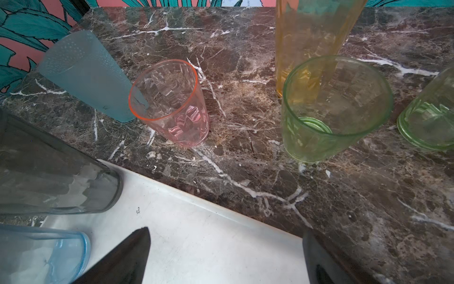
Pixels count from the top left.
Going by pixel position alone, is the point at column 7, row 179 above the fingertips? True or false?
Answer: True.
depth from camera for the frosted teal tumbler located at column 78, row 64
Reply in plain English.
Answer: The frosted teal tumbler located at column 78, row 64 sits 19.3 centimetres from the camera.
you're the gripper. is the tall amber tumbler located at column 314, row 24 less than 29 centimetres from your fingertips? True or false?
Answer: true
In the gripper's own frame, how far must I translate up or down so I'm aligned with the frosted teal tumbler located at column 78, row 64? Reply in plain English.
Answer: The up/down move of the end effector in its own frame that lines it up with the frosted teal tumbler located at column 78, row 64 is 8.4 centimetres up.
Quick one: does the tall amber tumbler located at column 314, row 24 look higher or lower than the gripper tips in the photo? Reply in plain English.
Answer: In the photo, the tall amber tumbler located at column 314, row 24 appears higher than the gripper tips.
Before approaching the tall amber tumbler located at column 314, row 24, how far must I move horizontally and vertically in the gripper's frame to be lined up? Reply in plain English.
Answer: To line the gripper up with the tall amber tumbler located at column 314, row 24 in its own frame, it should move 8.3 centimetres right and 11.5 centimetres up.
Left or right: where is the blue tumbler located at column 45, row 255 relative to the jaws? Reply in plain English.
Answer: Measured against the claw, the blue tumbler located at column 45, row 255 lies left.
